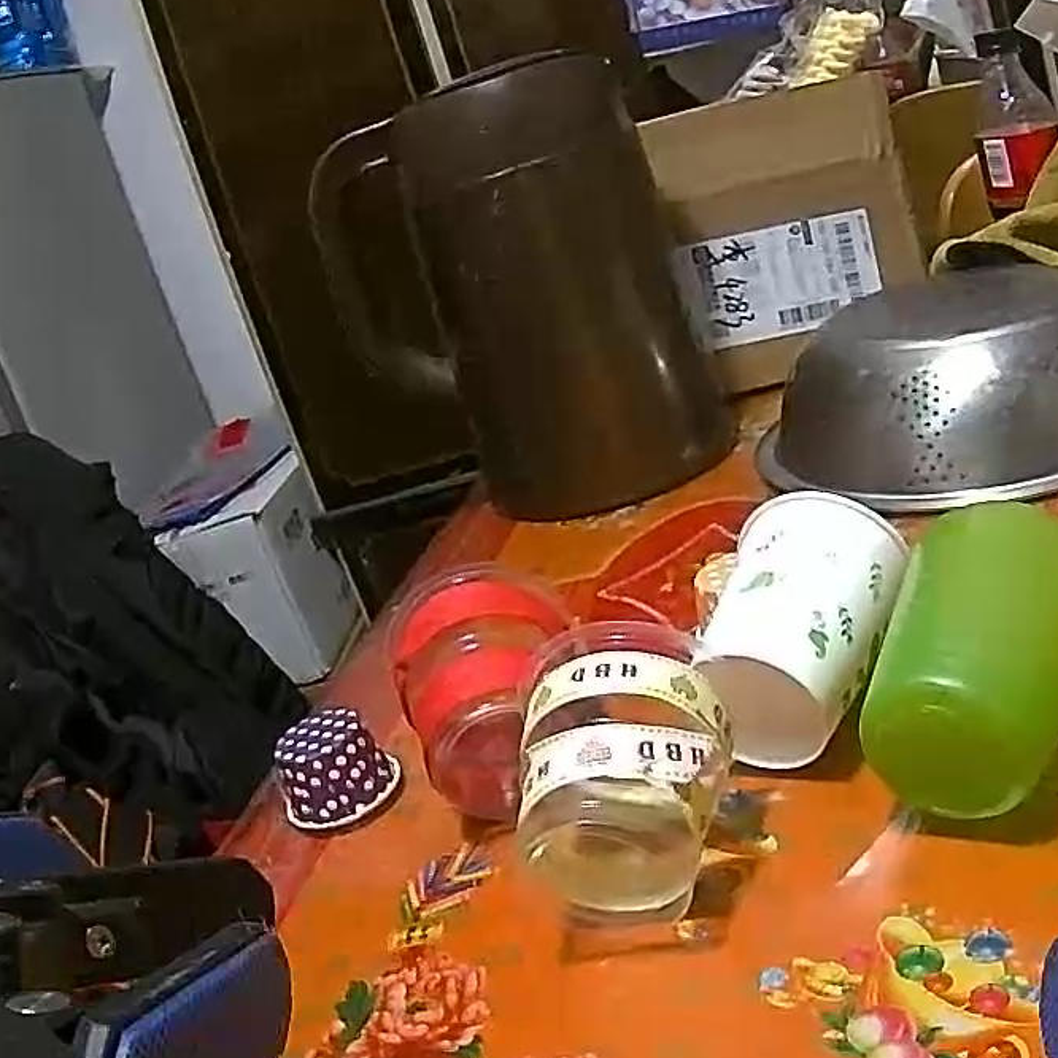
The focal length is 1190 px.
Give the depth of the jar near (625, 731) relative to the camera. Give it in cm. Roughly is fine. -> Roughly 34 centimeters.
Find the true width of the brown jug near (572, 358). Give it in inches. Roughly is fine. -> Roughly 8 inches.
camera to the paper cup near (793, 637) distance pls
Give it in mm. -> Roughly 379 millimeters.
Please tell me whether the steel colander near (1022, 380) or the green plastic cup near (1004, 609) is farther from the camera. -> The steel colander.
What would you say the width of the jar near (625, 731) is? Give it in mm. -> Roughly 61 millimeters.
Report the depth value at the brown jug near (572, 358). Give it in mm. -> Roughly 649 millimeters.
